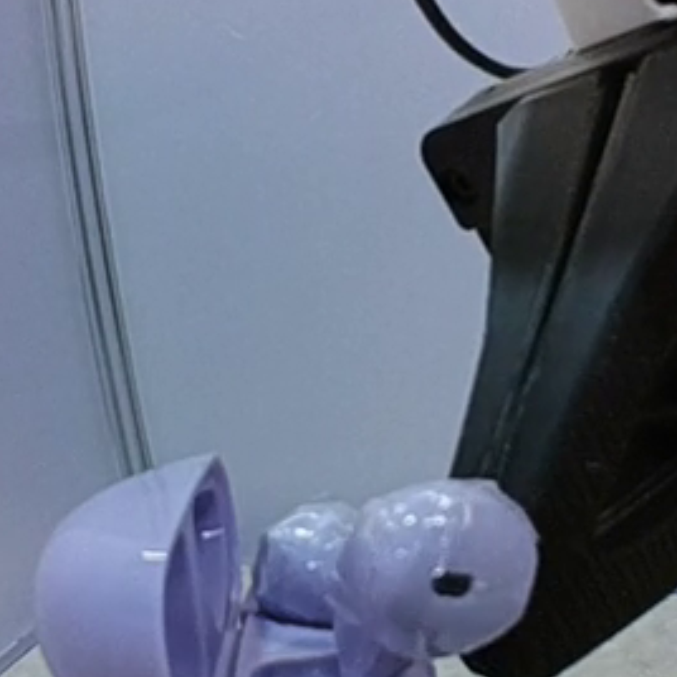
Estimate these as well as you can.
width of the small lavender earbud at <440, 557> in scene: 2 cm
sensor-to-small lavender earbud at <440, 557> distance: 7 cm
